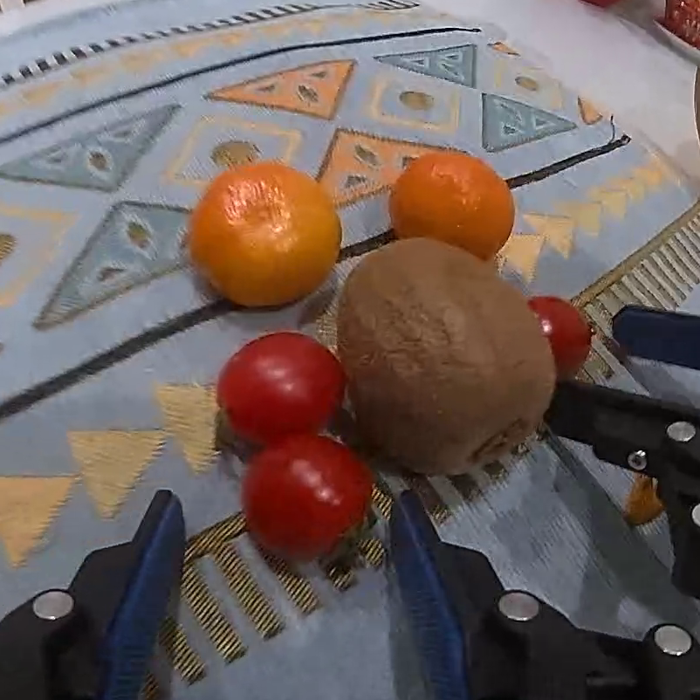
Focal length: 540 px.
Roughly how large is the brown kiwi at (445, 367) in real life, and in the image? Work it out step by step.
Physical size ≈ 5.6 cm
Edge pixels: (393, 244), (486, 461)
Size in the image = √((486 - 393)² + (461 - 244)²) = 236 px
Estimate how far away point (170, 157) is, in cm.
20.0
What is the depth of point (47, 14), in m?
0.319
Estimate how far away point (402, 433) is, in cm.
11.7
